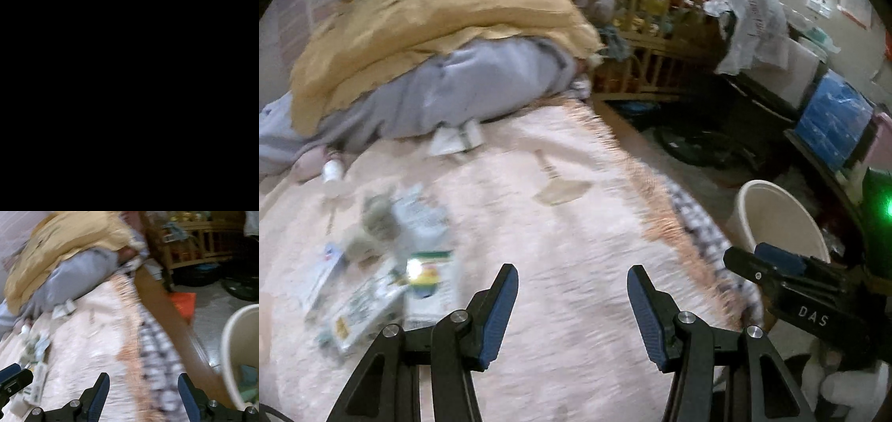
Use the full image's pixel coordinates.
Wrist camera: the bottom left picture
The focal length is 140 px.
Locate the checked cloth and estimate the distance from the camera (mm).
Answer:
(158, 361), 175 mm

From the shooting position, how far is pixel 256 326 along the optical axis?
0.214 meters

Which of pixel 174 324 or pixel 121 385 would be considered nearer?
pixel 121 385

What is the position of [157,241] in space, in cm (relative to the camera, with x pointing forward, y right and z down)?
(94.7, 19.3, -58.3)

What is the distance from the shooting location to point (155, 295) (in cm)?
33.2

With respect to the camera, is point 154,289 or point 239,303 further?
point 239,303

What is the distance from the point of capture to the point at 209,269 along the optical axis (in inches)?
36.46

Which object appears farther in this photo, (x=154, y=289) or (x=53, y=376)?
(x=154, y=289)

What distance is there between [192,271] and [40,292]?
99.7 cm

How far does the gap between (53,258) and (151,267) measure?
2.738ft

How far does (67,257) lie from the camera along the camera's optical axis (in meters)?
0.389

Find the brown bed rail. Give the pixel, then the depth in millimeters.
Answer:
[167,311], 276 millimeters

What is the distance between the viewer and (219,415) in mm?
48

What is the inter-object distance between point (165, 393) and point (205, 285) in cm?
110.7

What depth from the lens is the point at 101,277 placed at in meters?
0.436

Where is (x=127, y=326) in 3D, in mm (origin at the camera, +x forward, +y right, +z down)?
(264, -5, 19)

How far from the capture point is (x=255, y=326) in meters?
0.215

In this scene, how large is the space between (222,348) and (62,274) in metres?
0.442

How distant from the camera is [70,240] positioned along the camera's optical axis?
0.385 m
